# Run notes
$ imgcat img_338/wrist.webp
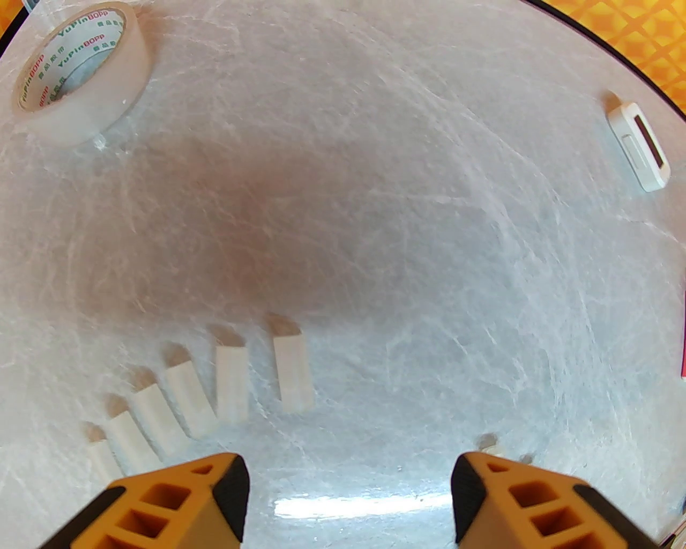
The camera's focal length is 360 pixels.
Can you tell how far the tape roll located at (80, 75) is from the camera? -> ~16 centimetres.
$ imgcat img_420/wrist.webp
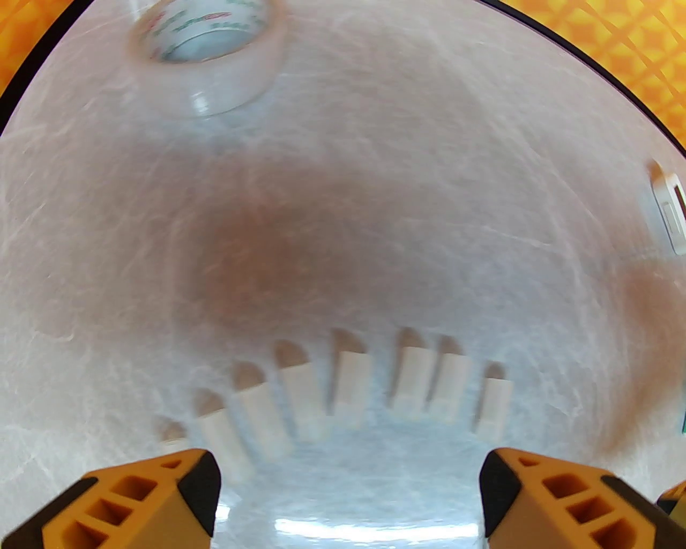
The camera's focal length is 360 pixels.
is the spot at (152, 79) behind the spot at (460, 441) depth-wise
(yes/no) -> No.
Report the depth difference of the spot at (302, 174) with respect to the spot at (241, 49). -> ~4 centimetres.
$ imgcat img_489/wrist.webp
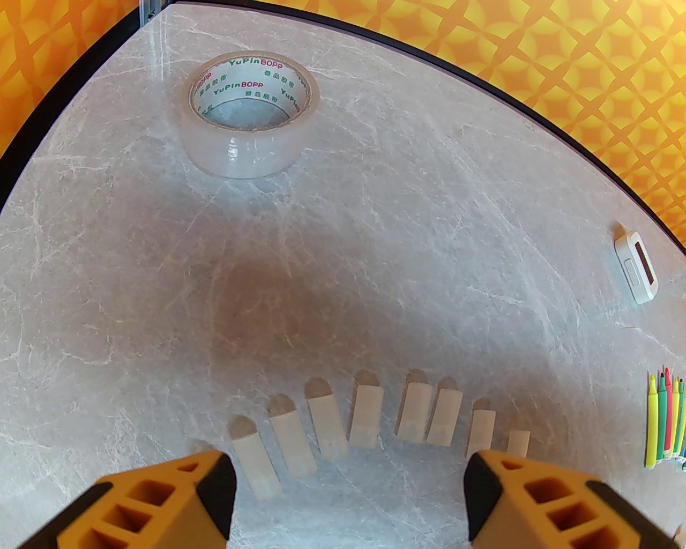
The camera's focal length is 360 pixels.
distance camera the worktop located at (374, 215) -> ~25 centimetres.
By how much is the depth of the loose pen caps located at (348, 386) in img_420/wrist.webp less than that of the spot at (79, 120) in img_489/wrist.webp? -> 3 centimetres.
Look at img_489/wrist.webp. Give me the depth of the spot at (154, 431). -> ~17 centimetres.
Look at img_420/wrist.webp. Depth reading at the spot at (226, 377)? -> ~16 centimetres.
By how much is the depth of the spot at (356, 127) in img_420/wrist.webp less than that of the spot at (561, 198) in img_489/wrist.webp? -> 14 centimetres.
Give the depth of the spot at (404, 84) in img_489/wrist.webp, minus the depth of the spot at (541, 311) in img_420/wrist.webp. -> 11 centimetres.
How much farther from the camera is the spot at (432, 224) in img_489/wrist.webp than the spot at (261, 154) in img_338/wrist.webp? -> 8 centimetres.
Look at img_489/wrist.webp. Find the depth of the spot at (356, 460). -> ~19 centimetres.
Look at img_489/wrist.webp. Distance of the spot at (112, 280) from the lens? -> ~18 centimetres.
